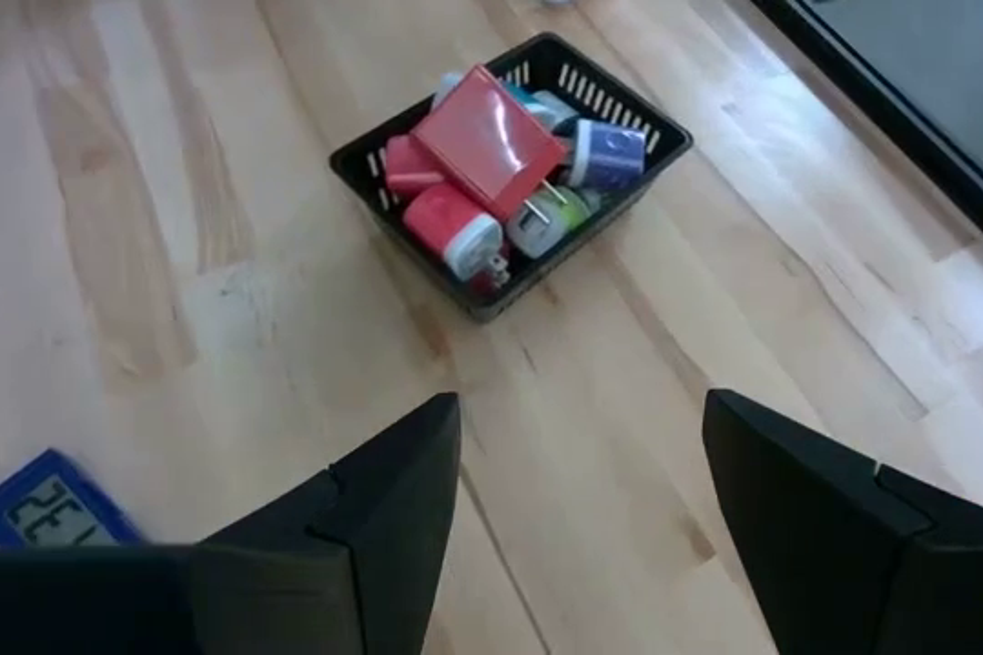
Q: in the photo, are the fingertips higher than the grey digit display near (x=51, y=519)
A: yes
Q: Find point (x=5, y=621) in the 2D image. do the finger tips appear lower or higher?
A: higher
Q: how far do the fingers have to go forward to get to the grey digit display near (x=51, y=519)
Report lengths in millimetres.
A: 97 millimetres
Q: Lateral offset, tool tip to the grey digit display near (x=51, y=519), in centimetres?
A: left: 20.7 centimetres
